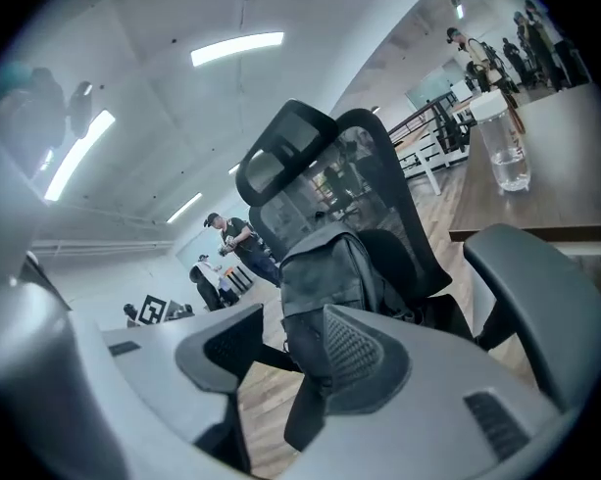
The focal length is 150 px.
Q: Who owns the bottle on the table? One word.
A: Unknown
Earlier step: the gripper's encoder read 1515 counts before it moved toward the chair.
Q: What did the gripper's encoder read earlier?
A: The encoder read 1515 counts.
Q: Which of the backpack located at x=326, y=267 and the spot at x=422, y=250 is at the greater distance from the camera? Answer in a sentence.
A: The spot at x=422, y=250 is the farther one.
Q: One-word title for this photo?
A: Office
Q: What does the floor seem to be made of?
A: It seems to be made of wood or wood-look planks.
